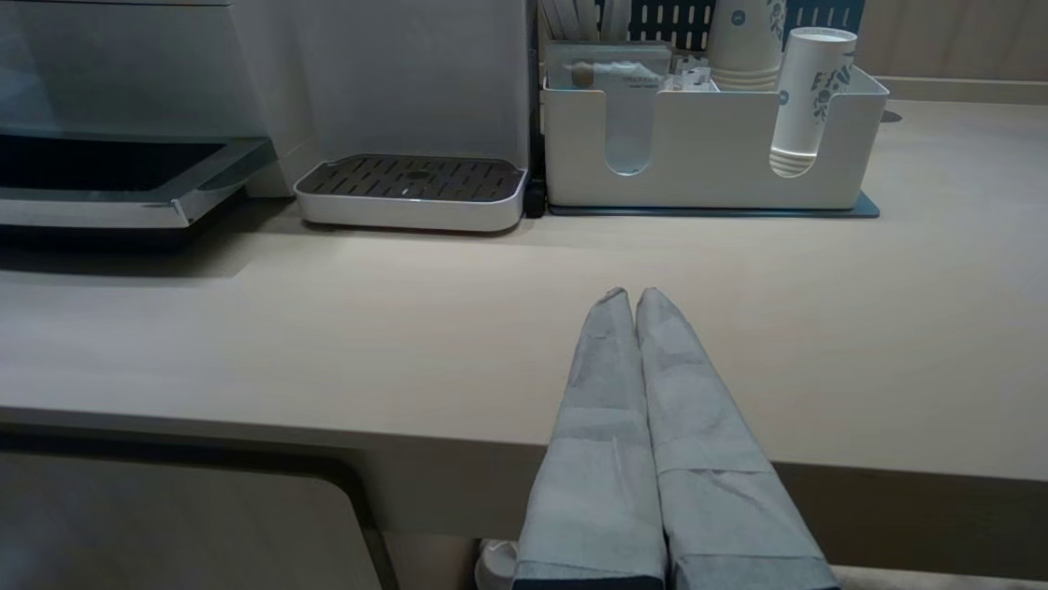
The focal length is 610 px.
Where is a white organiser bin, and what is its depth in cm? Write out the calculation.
Location: (707, 171)
Opposite edges: (716, 93), (720, 208)
Span in the image = √((720 − 716)² + (208 − 93)²) = 115 px
True span ≈ 9.9 cm
Depth = focal length × true span / span in the image = 610 × 9.9 / 115 = 52.5 cm
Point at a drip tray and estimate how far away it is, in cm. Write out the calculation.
Location: (366, 190)
Opposite edges: (295, 187), (520, 196)
Span in the image = √((520 − 295)² + (196 − 187)²) = 225 px
True span ≈ 19.1 cm
Depth = focal length × true span / span in the image = 610 × 19.1 / 225 = 51.8 cm
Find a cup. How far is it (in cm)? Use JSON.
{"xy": [819, 59], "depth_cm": 48.0}
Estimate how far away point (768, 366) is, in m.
0.377
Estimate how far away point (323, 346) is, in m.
0.388
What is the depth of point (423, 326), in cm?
40.5
